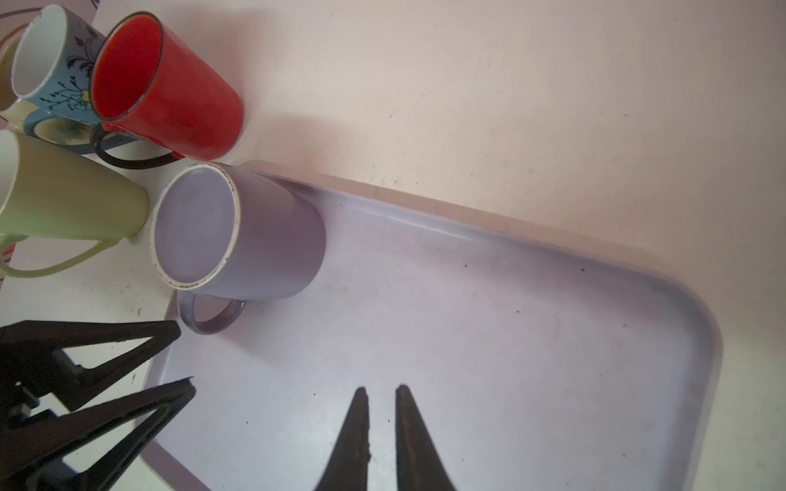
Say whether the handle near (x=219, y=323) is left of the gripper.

Yes

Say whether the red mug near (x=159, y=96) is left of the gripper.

Yes

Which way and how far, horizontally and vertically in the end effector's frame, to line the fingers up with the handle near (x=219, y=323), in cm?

Left 13.3 centimetres; down 7.5 centimetres

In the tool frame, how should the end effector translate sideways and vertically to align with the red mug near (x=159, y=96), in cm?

Left 16.6 centimetres; up 8.9 centimetres

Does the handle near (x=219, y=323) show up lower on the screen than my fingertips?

No

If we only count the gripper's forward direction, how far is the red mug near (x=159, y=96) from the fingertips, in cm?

18.0 centimetres

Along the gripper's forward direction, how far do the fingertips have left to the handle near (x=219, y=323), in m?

0.123 metres

